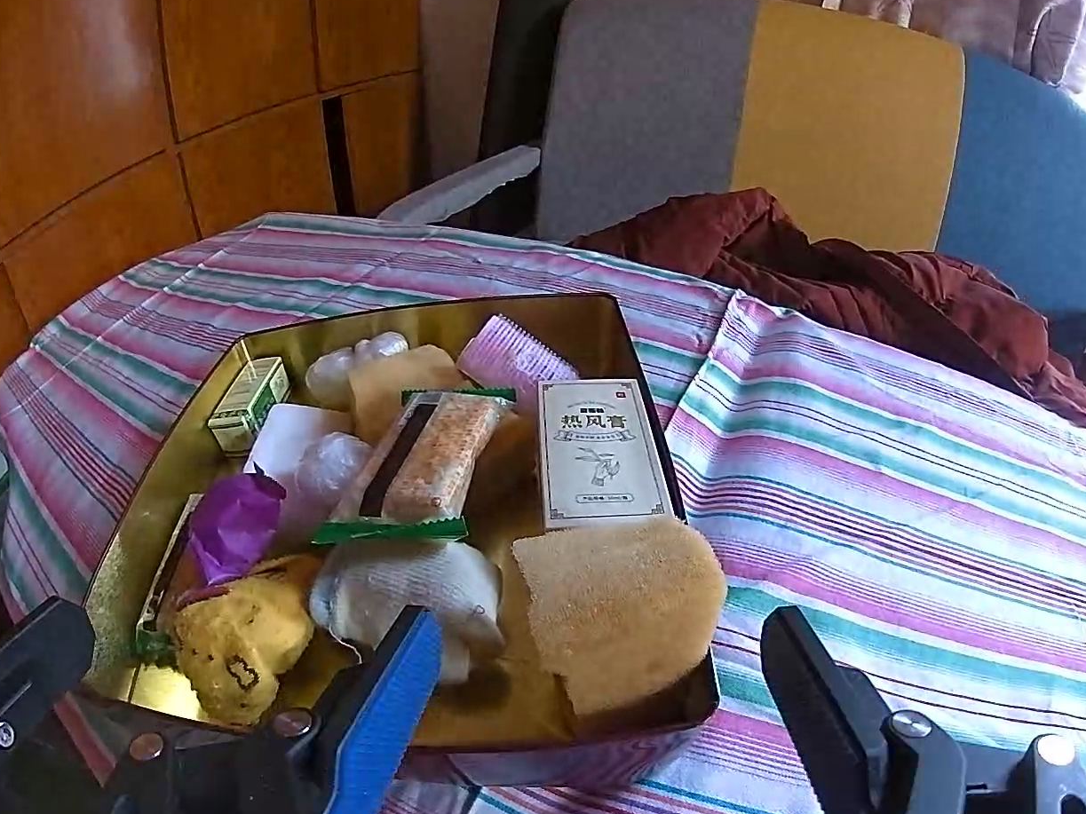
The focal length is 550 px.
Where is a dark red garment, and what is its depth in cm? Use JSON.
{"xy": [861, 272], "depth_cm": 50.9}
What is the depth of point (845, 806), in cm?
6.5
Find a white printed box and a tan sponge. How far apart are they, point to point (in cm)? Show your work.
White printed box: pixel (602, 448), depth ≈ 23.7 cm
Tan sponge: pixel (621, 618), depth ≈ 15.0 cm
Difference in the image plane ≈ 5.0 cm
Depth difference = 23.7 − 15.0 = 8.7 cm
Straight-line distance = √(difference in the image plane² + depth difference²) = √(5.0² + 8.7²) = 10.0 cm
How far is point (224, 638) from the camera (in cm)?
15.8
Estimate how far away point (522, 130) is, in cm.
99.3
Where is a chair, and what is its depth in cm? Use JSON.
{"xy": [843, 111], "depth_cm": 70.3}
